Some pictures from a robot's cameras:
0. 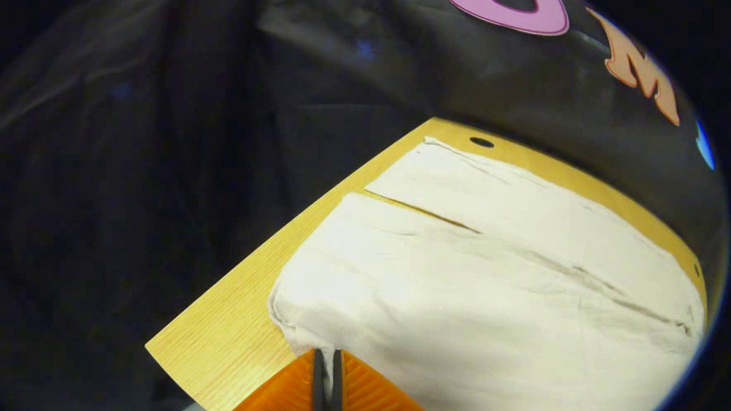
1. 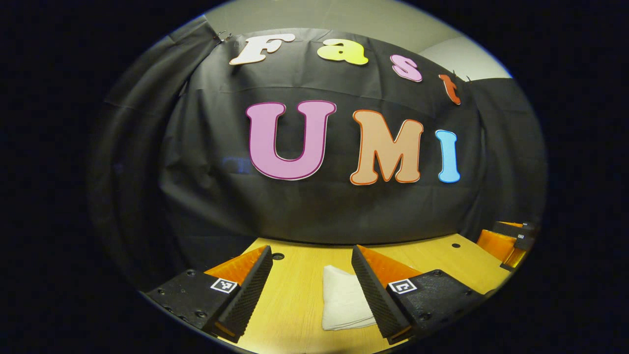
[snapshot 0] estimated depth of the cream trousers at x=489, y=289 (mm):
173
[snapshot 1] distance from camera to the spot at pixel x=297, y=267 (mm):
477
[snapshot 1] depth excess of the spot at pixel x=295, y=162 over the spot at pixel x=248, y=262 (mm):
420
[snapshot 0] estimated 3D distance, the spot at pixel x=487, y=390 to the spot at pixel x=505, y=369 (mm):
21
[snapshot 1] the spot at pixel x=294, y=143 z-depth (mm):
507
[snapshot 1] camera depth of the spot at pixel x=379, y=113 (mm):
484
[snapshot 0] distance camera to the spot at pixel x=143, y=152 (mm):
313
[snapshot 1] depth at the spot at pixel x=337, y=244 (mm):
630
